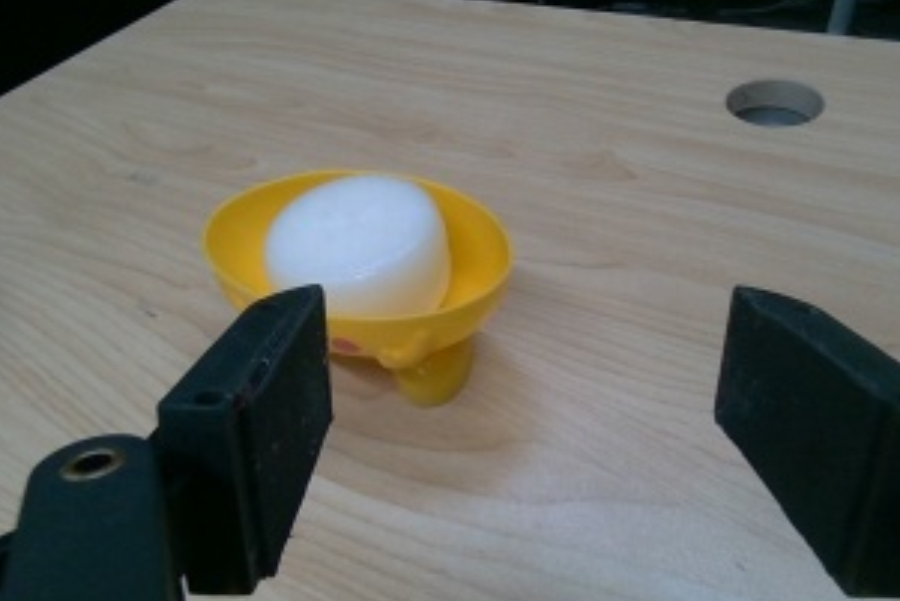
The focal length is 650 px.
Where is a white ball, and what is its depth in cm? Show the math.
Location: (354, 240)
Edge pixels: (264, 246), (447, 246)
Size in pixels = 447 - 264 = 183 px
Real size ≈ 6.4 cm
Depth = focal length · real size / size in pixels = 650 · 6.4 / 183 = 22.7 cm
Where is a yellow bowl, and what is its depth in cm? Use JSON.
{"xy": [417, 345], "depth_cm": 21.3}
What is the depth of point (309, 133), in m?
0.405
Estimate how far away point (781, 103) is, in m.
0.374
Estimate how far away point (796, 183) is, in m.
0.304
